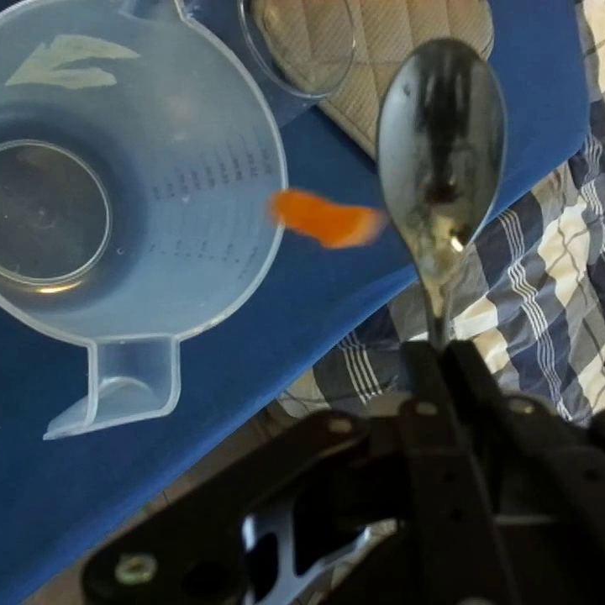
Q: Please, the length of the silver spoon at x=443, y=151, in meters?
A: Approx. 0.07 meters.
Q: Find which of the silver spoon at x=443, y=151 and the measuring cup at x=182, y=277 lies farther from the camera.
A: The measuring cup.
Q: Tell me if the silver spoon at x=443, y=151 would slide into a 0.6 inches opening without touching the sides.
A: No.
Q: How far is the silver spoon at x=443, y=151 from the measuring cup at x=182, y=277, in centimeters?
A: Approx. 18 centimeters.
